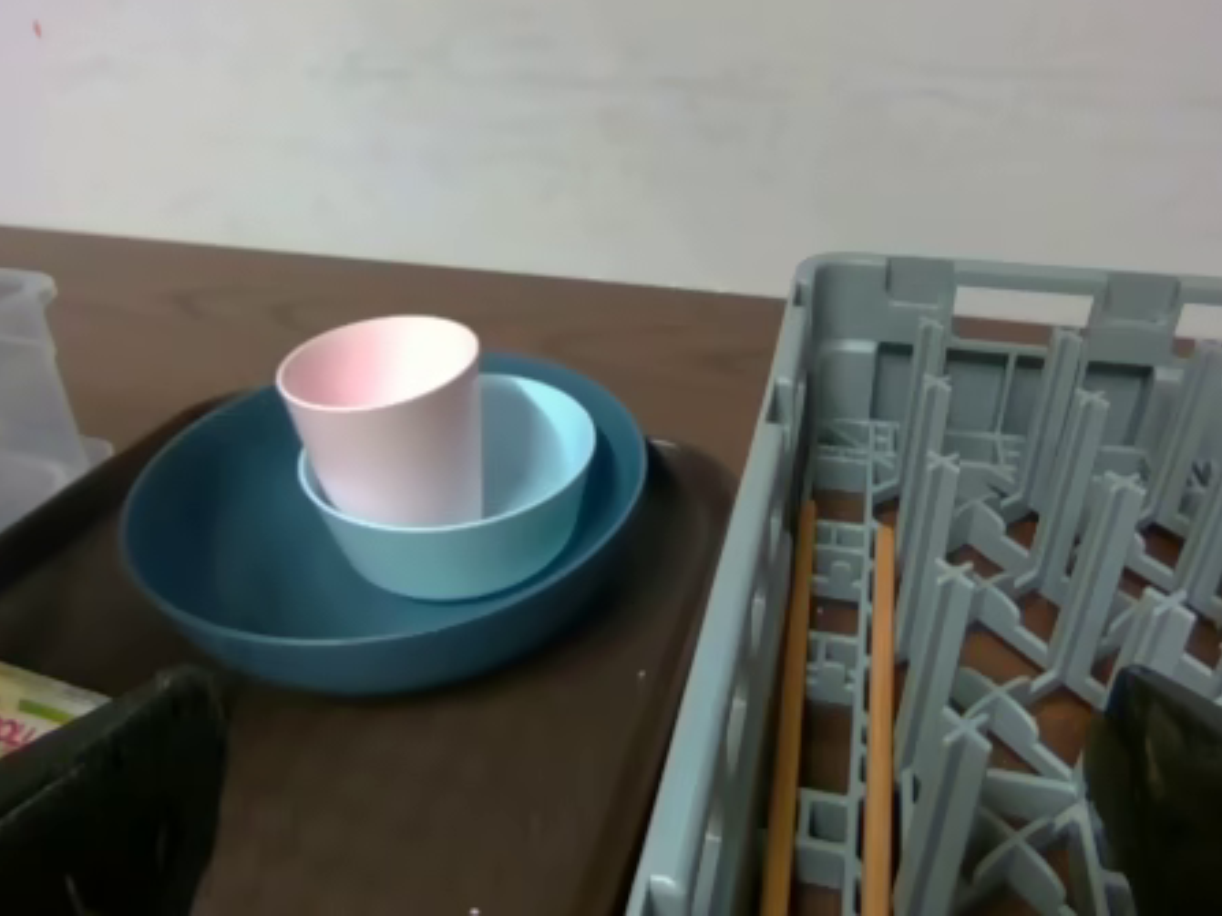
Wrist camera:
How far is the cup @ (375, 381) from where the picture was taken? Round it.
Approx. 36 cm
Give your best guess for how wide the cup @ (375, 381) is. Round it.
Approx. 7 cm
